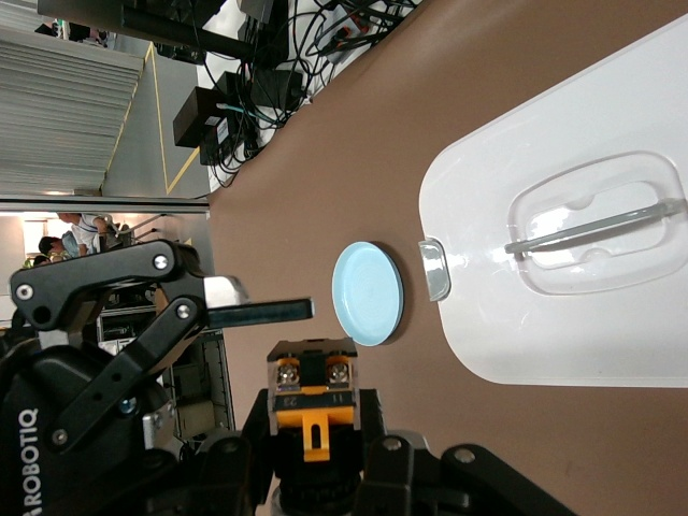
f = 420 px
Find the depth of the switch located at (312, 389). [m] In this image, the depth of the switch located at (312, 389) is roughly 0.126 meters.
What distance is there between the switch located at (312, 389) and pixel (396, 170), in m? The segment joining the switch located at (312, 389) and pixel (396, 170) has a length of 0.592 meters.
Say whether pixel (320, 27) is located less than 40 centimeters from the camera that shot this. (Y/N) N
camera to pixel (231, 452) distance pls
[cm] The estimated depth of pixel (231, 452) from the camera is 11.4 centimeters.
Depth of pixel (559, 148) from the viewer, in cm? From the viewpoint of this photo, pixel (559, 148) is 33.1 centimeters away.
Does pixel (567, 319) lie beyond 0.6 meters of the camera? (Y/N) N
